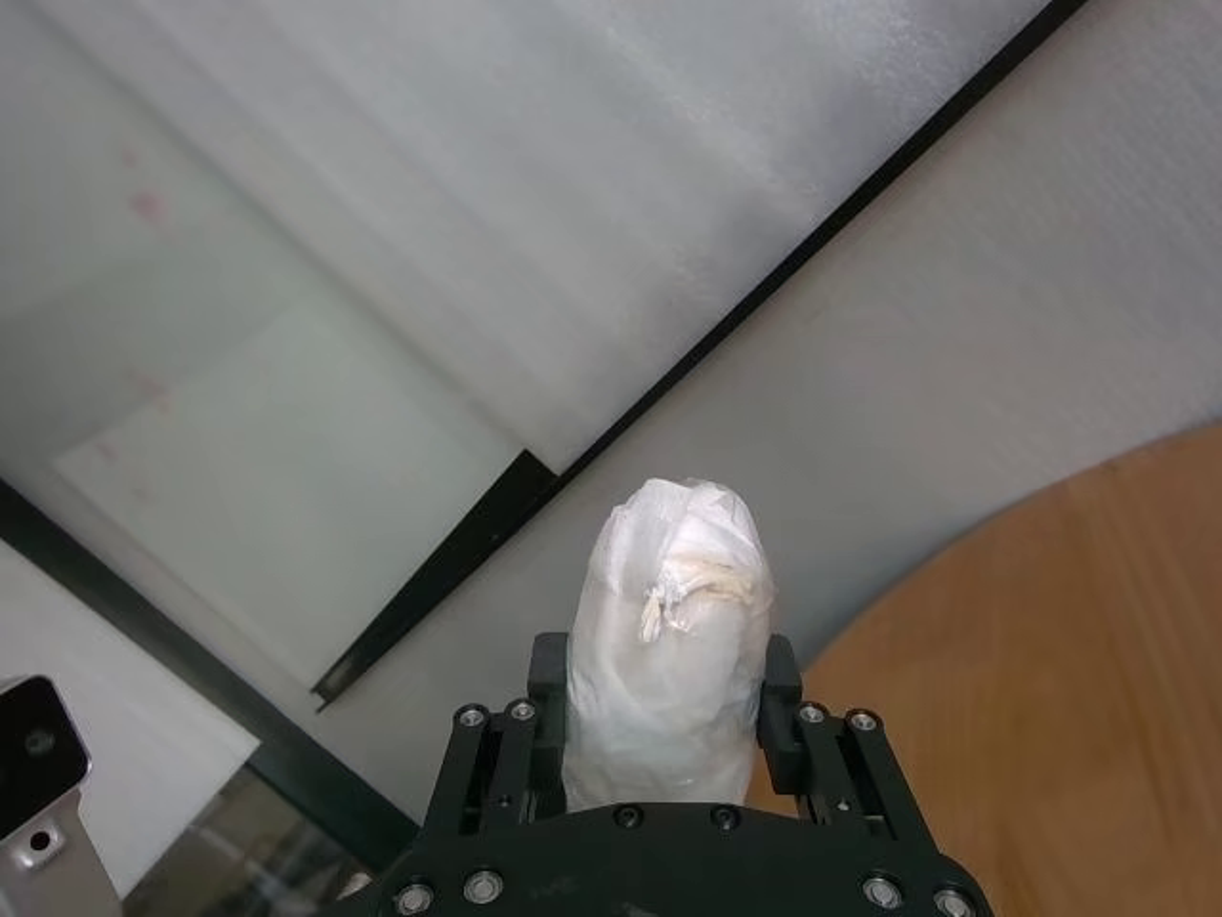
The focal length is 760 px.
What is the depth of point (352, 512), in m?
1.09
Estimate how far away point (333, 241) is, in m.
0.70
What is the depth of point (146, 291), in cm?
97.8
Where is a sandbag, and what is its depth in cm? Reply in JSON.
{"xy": [669, 633], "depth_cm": 13.6}
